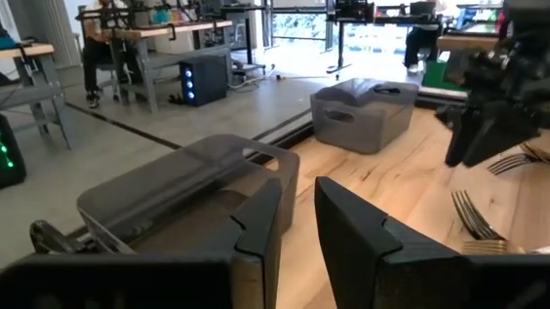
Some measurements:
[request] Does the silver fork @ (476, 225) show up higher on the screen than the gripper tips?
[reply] No
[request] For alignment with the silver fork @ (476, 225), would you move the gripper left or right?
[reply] Right
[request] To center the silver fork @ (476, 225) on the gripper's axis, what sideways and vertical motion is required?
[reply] 21.8 cm right and 15.4 cm down
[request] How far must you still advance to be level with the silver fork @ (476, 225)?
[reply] About 19.5 cm
